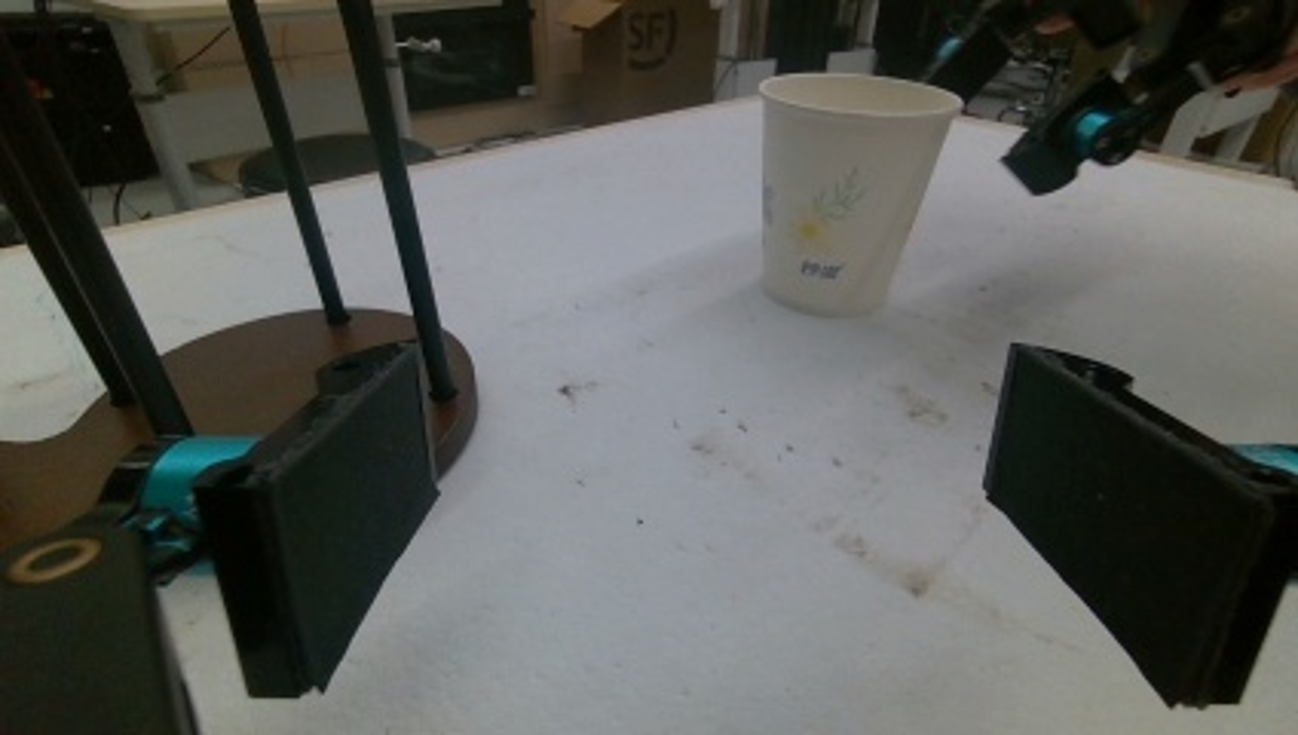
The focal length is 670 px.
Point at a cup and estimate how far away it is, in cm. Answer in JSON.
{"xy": [852, 136], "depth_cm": 22.6}
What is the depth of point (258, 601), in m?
0.061
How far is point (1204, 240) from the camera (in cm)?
35.7
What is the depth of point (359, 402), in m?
0.079
